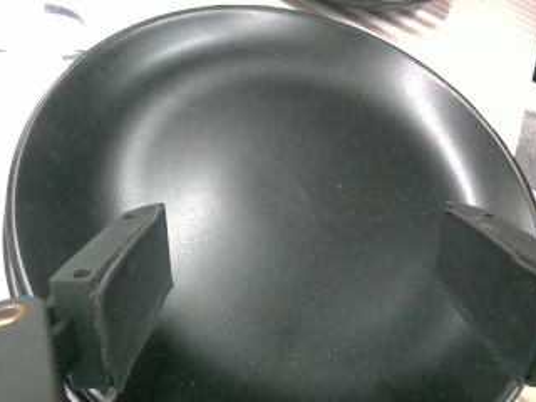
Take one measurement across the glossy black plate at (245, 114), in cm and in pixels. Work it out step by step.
Physical size: about 20.7 cm
Opposite edges: (9, 203), (533, 203)
Size in the image = 533 - 9 = 524 px
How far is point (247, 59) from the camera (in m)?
0.194
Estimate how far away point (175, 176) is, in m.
0.155
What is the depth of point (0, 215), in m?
0.148
